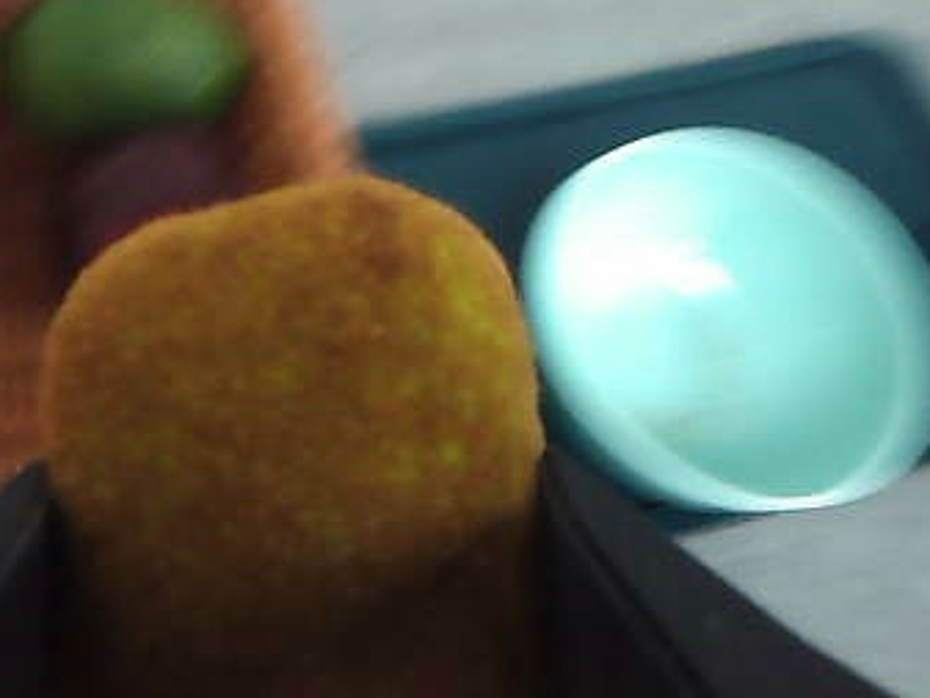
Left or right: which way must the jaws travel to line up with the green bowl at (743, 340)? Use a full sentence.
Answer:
Relative to the gripper, the green bowl at (743, 340) is on the right.
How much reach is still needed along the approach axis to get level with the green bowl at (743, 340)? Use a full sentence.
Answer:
Looking down the gripper's axis, the fingertips are behind the green bowl at (743, 340) by 0.282 meters.
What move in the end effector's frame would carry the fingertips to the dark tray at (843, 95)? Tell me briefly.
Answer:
Shift 0.211 meters right, 0.066 meters down and 0.370 meters forward.
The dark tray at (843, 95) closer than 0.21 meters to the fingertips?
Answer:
nope
